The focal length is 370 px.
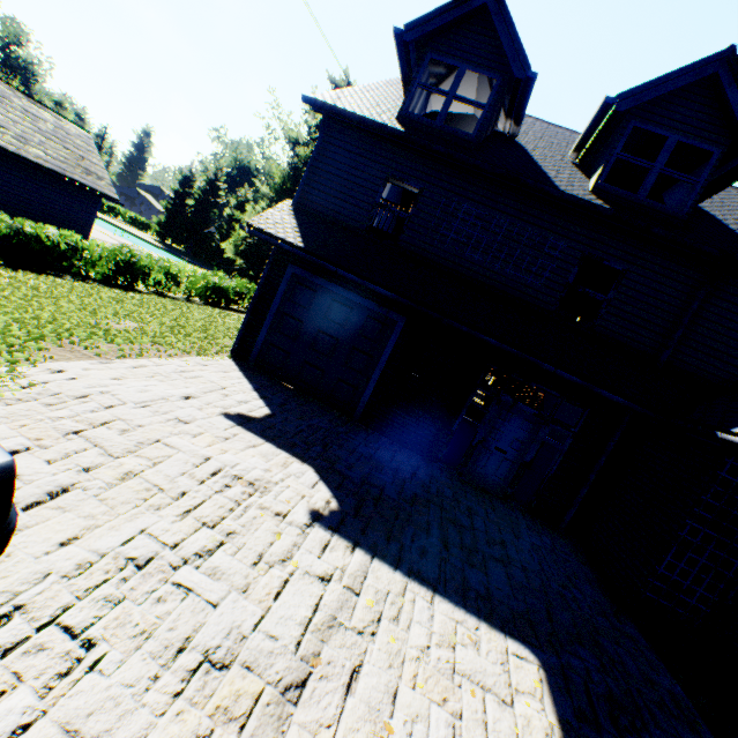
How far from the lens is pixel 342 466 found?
6795 millimetres

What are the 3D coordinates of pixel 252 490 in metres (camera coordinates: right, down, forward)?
(-1.54, 1.60, 4.87)

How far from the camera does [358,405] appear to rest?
971 cm

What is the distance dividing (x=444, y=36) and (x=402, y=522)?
1105 cm

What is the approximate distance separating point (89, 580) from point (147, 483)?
50.9 inches

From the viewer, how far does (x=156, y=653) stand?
2773mm

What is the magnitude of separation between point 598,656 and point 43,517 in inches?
259

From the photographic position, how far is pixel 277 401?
853cm

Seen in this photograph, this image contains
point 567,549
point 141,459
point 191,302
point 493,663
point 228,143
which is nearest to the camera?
point 493,663

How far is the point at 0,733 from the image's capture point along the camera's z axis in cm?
211

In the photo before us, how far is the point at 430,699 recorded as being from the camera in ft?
10.9

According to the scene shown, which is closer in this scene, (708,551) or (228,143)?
(708,551)

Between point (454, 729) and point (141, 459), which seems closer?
point (454, 729)

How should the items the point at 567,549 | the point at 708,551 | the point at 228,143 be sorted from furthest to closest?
the point at 228,143 > the point at 567,549 > the point at 708,551

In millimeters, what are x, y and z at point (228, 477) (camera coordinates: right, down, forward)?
(-1874, 1442, 4904)

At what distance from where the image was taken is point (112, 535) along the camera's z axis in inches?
137

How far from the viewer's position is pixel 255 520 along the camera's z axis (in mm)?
4414

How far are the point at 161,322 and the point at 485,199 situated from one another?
966 cm

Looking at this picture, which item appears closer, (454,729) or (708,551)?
(454,729)

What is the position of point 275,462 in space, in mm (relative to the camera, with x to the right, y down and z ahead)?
(-1474, 1471, 5807)

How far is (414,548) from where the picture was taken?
528cm

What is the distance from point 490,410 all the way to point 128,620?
7.86 m

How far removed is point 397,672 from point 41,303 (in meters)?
10.8
